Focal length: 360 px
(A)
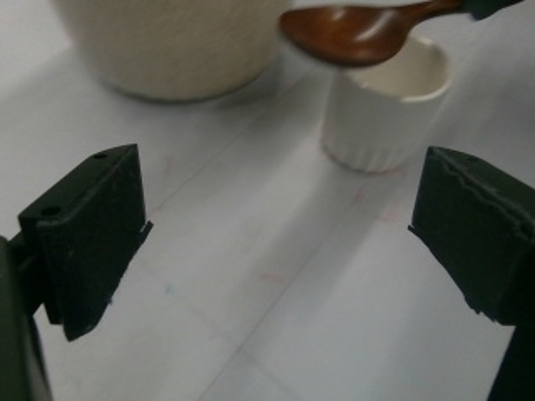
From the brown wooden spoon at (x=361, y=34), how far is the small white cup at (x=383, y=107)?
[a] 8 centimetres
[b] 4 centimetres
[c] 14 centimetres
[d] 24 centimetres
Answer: [b]
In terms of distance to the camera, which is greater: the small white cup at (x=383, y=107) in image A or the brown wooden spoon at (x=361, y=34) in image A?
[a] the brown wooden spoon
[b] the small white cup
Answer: [b]
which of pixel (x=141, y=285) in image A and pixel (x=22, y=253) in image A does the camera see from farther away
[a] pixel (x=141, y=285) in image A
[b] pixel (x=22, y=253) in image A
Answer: [a]
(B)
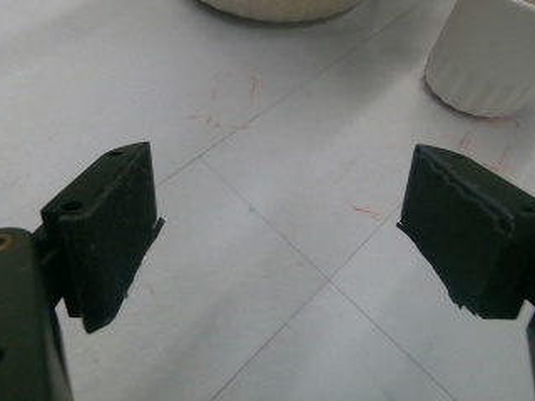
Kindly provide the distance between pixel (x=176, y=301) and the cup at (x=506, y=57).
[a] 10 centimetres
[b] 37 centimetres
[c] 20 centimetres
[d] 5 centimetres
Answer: [c]
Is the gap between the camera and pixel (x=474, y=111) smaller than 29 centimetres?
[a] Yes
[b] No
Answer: [a]
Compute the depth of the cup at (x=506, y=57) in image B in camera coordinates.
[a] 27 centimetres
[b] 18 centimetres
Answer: [b]
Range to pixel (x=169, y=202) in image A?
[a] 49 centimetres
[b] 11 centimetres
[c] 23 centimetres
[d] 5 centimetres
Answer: [c]
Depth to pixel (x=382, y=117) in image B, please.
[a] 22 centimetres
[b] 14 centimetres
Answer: [a]
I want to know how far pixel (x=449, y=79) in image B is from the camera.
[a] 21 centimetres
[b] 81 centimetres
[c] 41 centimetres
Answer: [a]
